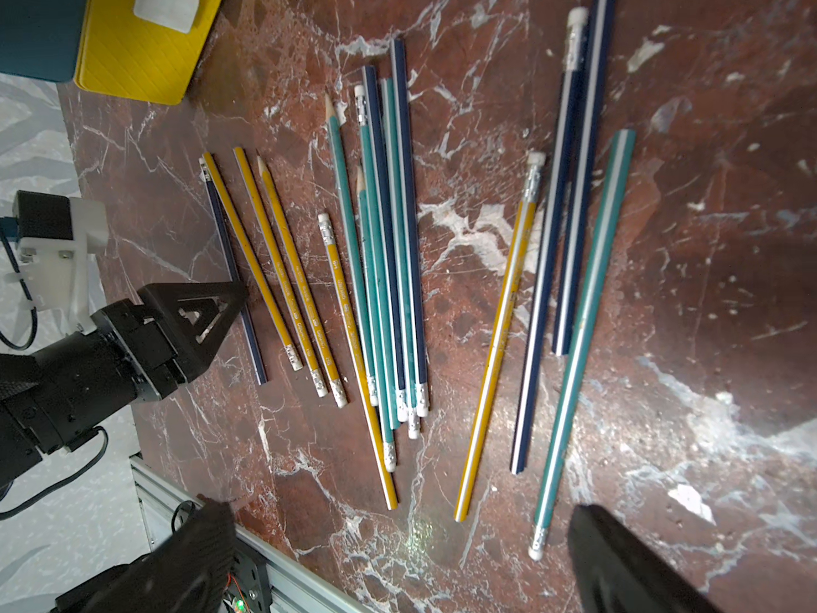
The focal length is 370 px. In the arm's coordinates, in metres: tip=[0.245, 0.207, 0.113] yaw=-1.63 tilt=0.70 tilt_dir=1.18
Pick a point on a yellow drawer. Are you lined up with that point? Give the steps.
Yellow drawer: pixel (140, 40)
Spot straight below the gripper: (542, 375)
Gap right in the image: about -0.281 m
Gap up in the image: about 0.174 m
Image right, in the arm's axes = (cos(yaw), sin(yaw)) = (cos(-1.63), sin(-1.63)) = (-0.059, -0.998)
Image up, in the arm's axes = (-sin(yaw), cos(yaw)) = (0.998, -0.059)
Move = gap right * image right + gap up * image up = -0.281 * (-0.059, -0.998) + 0.174 * (0.998, -0.059) = (0.190, 0.270) m
Target = tip + move = (0.245, 0.207) + (0.190, 0.270) = (0.435, 0.477) m
Distance to move = sqrt(0.190^2 + 0.270^2) = 0.330 m
Lined up (within 0.02 m)? 0.330 >= 0.02, so no
